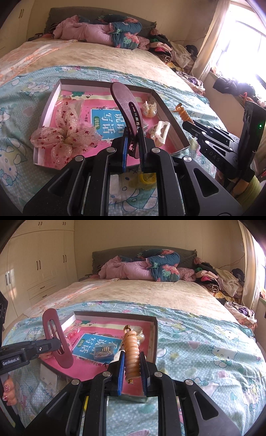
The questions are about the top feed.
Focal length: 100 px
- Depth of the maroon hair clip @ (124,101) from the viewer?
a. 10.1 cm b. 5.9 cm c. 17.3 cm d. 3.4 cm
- a. 10.1 cm
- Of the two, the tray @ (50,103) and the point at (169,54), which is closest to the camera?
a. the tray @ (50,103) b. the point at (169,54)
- a. the tray @ (50,103)
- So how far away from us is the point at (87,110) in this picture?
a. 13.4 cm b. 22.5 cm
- b. 22.5 cm
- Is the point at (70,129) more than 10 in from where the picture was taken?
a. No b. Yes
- a. No
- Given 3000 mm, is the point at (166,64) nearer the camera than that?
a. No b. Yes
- b. Yes
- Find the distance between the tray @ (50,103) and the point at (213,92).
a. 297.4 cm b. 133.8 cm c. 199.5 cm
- c. 199.5 cm
